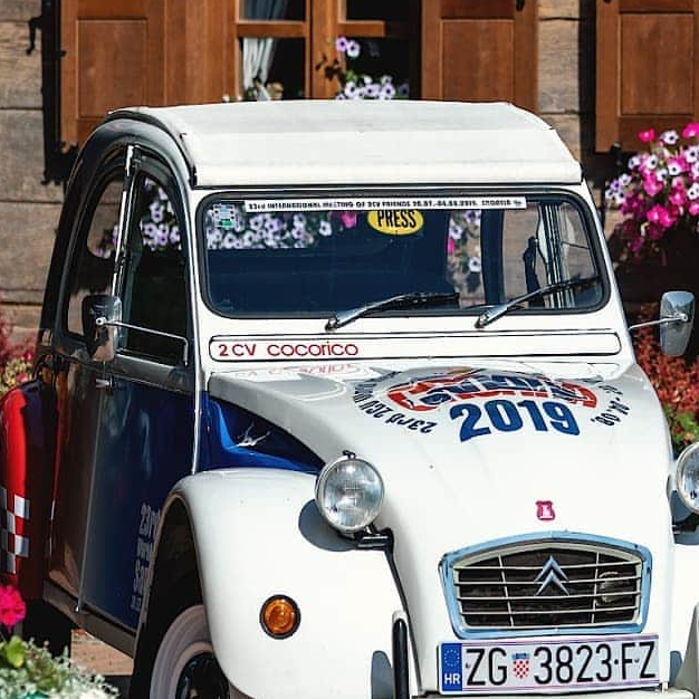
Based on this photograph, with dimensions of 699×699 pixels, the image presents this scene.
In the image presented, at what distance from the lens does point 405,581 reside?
1068cm

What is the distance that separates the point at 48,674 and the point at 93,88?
40.9 ft

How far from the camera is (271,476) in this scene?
36.7 ft

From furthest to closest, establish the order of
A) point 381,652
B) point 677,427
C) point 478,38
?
1. point 478,38
2. point 677,427
3. point 381,652

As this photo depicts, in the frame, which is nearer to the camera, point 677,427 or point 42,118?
point 677,427

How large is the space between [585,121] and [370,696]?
10.5 meters

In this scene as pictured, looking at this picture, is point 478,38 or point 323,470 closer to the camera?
point 323,470

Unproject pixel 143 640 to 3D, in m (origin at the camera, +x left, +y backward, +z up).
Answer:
(0.56, -11.55, -0.79)

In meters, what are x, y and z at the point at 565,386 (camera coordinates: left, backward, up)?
(-0.59, -11.63, -0.10)

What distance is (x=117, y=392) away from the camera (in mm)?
12933

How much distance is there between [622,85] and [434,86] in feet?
3.15

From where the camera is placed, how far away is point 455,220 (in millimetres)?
12791

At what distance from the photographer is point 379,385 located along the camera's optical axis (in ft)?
38.5

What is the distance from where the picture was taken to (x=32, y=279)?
21.5 metres

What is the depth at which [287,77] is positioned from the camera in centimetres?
2189

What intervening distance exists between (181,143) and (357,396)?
4.93ft

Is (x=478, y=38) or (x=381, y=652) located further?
(x=478, y=38)

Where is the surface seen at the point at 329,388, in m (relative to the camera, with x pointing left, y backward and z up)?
(0.05, -11.79, -0.11)

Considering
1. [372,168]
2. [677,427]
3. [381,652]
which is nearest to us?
[381,652]

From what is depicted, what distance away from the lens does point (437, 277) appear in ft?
42.0

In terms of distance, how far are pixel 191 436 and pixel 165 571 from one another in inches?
26.9

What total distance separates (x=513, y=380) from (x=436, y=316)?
99 centimetres

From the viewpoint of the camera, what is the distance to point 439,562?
10.6 meters
